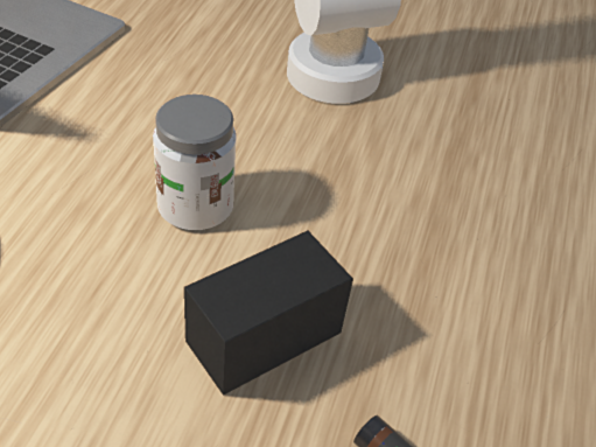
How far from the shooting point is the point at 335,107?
812mm

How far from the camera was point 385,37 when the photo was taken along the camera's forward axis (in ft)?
2.99

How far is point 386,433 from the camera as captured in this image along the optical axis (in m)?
0.52

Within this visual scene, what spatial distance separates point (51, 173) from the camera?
27.78 inches

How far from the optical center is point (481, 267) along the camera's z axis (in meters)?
0.67

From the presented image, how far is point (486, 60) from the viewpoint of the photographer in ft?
2.94

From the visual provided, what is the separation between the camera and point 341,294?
0.56m

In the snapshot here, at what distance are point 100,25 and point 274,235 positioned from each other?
36.8 centimetres

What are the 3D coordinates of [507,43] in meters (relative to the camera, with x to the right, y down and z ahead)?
(0.244, -0.210, 0.923)

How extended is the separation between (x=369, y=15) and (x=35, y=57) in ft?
1.18

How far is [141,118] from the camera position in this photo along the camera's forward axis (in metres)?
0.77

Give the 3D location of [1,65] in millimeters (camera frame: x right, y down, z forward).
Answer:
(-318, -170, 796)

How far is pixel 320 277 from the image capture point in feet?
1.83

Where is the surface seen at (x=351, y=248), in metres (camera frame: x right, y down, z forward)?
(0.047, 0.022, 0.674)
